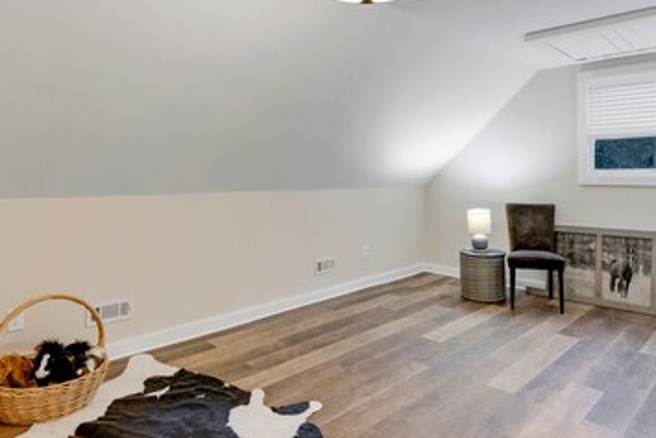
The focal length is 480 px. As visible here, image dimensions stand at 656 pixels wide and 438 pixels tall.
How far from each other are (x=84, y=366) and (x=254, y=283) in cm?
162

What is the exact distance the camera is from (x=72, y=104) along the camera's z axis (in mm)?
2448

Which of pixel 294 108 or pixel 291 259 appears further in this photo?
pixel 291 259

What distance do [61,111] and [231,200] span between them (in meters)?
1.58

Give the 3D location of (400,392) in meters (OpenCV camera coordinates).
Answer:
(0.41, 0.96, 2.80)

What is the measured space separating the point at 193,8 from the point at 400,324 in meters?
2.82

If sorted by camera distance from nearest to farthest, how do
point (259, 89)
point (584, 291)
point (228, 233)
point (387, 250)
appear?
point (259, 89)
point (228, 233)
point (584, 291)
point (387, 250)

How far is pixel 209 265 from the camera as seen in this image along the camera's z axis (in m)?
3.75

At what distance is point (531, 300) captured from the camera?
4709 millimetres

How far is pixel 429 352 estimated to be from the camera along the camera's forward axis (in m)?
3.40

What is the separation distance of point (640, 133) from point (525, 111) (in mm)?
1037

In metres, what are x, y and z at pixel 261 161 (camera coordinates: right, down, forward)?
(-0.51, -0.46, 3.67)

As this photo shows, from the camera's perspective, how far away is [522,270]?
502cm

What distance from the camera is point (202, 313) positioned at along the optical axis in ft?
12.3

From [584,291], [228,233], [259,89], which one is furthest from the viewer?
[584,291]

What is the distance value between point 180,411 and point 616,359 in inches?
109

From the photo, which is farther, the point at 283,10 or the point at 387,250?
the point at 387,250

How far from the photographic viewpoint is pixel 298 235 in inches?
174

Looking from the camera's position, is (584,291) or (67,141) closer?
(67,141)

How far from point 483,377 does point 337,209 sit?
222cm

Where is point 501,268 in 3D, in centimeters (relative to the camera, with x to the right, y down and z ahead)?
(164, 45, 456)

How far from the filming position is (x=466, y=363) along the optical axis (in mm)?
3212

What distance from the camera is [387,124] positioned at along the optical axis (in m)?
4.10
